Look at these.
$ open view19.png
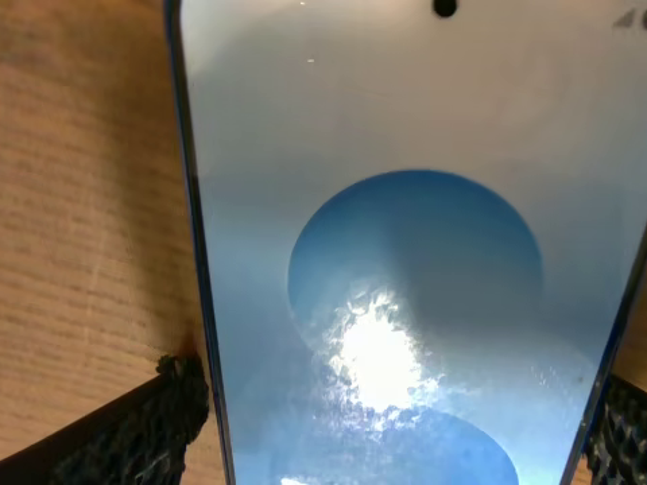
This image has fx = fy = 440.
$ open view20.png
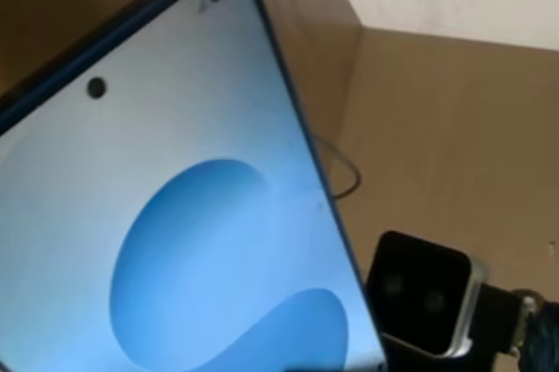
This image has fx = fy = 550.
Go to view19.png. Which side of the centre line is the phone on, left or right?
right
